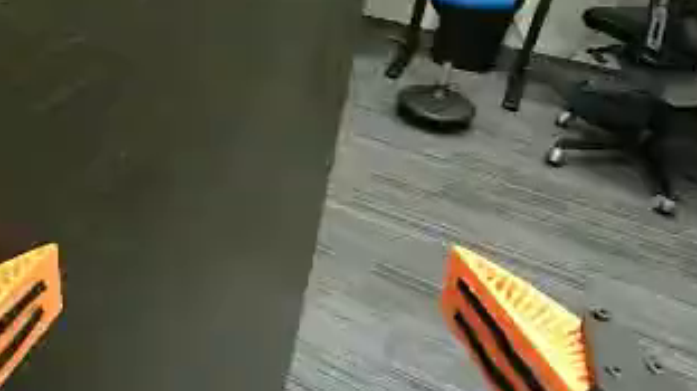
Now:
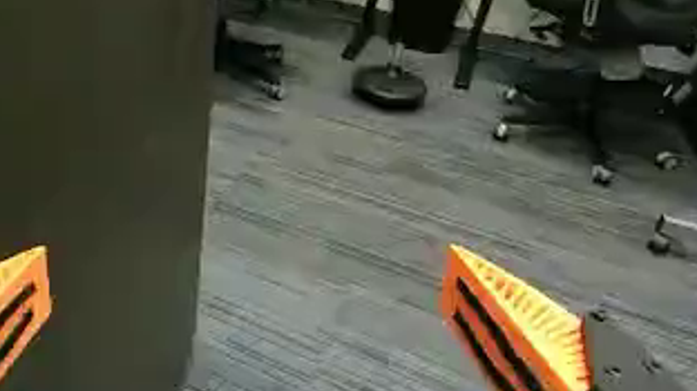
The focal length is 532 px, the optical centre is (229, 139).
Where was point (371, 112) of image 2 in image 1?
[417, 133]
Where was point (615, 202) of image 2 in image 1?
[679, 235]
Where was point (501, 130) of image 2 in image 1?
[555, 155]
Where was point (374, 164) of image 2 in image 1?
[421, 186]
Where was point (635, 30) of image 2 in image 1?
out of view
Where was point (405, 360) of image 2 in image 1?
out of view
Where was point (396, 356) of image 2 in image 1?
out of view
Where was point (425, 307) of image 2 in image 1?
hidden
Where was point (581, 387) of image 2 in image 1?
on the gripper
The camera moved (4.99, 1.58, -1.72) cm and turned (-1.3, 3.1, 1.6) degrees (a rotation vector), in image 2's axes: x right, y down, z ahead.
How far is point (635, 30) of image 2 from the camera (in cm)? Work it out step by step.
Match in image 1: out of view, so can't triangulate
Estimated depth ≈ 174.6 cm
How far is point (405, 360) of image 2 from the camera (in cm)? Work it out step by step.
Match in image 1: out of view, so can't triangulate
Estimated depth ≈ 123.0 cm
